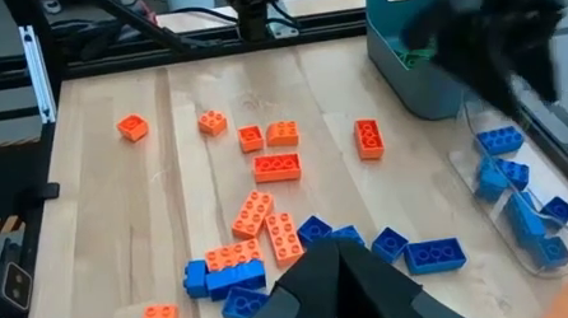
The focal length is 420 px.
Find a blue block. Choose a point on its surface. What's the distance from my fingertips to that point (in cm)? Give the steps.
Where the fingertips would meet: pixel (339, 248), depth ≈ 10.9 cm
Blue block: pixel (433, 255), depth ≈ 48.4 cm
Ahead = object depth − fingertip depth = 48.4 − 10.9 = 37.5 cm
Right of the fingertips ≈ 14.6 cm
Down from the fingertips ≈ 7.1 cm
Distance = √(ahead² + right² + down²) = √(37.5² + 14.6² + 7.1²) = 40.9 cm
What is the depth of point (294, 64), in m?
0.768
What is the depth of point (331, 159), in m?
0.611
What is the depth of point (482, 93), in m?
0.329
